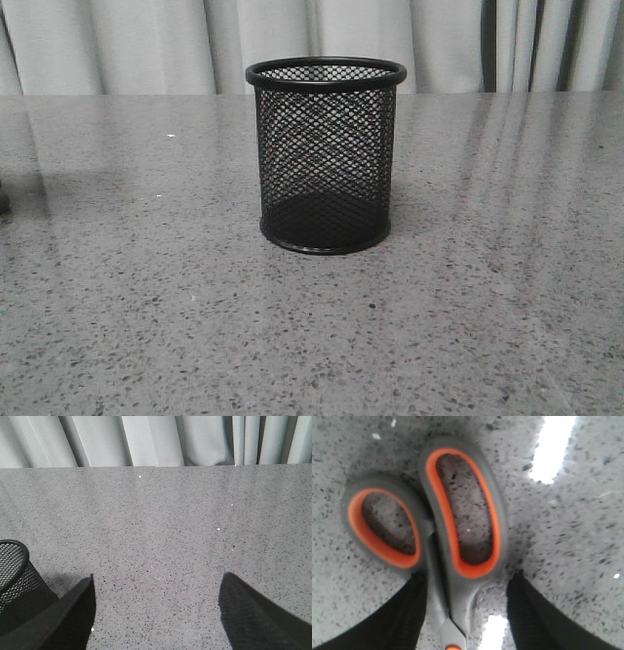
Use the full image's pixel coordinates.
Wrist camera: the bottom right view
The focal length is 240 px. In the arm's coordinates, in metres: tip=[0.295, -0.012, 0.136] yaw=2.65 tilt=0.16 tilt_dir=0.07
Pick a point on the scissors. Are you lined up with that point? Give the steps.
Scissors: at (458, 538)
Where the gripper would land: (468, 583)
Error right in the image ≈ -0.007 m
Error up in the image ≈ 0.019 m
Image right, in the arm's axes = (cos(yaw), sin(yaw)) = (cos(2.65), sin(2.65)) = (-0.882, 0.472)
Image up, in the arm's axes = (-sin(yaw), cos(yaw)) = (-0.472, -0.882)
Move = error right × image right + error up × image up = -0.007 × (-0.882, 0.472) + 0.019 × (-0.472, -0.882) = (-0.003, -0.020) m
Goal = tip + move = (0.295, -0.012) + (-0.003, -0.020) = (0.292, -0.032) m
Distance to move = √((-0.003)² + (-0.020)²) = 0.02022 m
Lined up (within 0.02 m)? 0.02022 ≥ 0.02, so no
